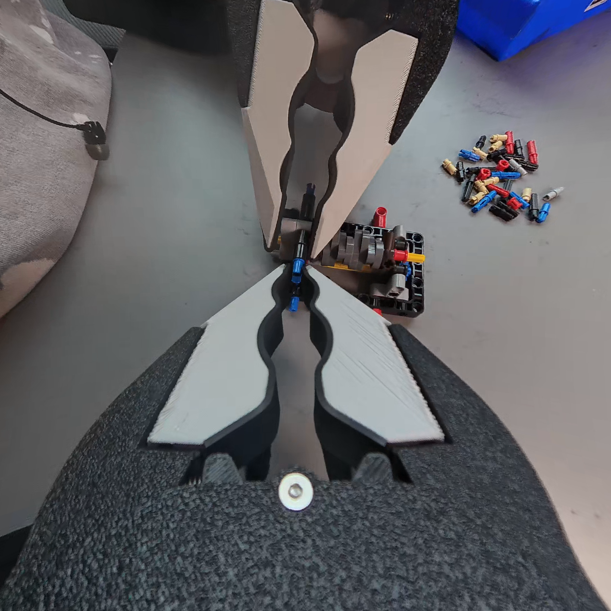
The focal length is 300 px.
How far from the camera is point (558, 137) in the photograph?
253 mm

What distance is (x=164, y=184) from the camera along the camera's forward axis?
0.20 m

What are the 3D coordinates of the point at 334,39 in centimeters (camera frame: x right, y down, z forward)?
(1.4, -12.7, 14.1)

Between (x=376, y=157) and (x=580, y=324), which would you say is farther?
(x=580, y=324)

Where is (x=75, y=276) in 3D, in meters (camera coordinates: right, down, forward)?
(-0.136, -0.017, 0.174)

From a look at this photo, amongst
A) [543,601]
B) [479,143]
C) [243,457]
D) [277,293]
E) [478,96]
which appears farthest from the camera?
[478,96]

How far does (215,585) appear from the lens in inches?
1.67

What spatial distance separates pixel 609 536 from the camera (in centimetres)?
15.9

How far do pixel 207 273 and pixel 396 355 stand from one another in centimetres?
13.4

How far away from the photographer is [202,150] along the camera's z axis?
0.700 ft

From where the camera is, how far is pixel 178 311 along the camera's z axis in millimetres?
174

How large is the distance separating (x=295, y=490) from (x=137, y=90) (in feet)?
0.96

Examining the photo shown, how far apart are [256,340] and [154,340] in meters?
0.10

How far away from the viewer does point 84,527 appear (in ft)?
0.17

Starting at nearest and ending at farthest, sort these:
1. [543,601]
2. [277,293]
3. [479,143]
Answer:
[543,601] → [277,293] → [479,143]

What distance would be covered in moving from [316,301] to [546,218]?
217 millimetres

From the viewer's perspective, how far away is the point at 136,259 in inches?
7.14

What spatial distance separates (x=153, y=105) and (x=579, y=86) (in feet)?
1.23

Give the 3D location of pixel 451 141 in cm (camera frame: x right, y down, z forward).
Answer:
(11.6, -13.2, 24.0)

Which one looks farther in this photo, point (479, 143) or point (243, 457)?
point (479, 143)

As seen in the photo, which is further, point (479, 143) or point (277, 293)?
point (479, 143)

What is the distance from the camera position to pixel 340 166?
138mm

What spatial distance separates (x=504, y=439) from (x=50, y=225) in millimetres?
215
